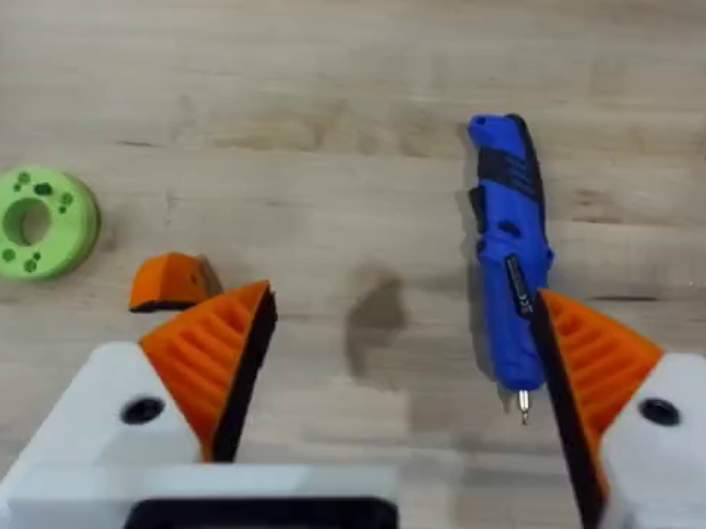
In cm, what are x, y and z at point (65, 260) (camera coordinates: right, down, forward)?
(-22.0, -0.3, 42.9)

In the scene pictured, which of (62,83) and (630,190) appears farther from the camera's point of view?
(62,83)

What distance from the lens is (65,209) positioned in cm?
43.5

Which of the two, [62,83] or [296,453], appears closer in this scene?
[296,453]

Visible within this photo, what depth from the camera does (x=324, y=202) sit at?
43.2 centimetres

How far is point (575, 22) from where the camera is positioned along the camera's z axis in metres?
0.424

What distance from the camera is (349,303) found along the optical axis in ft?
1.390

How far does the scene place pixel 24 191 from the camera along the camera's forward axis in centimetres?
43.5

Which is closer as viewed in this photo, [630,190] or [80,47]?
[630,190]

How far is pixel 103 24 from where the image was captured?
1.524 feet

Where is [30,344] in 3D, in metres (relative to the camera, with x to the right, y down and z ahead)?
(-0.255, 0.063, 0.446)

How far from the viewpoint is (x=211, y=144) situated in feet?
1.462

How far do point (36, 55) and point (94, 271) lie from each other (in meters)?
0.192

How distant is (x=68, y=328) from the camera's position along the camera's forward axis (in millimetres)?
444

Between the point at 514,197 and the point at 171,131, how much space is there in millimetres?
280

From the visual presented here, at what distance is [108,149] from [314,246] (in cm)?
18.8

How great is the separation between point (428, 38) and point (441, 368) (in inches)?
10.50
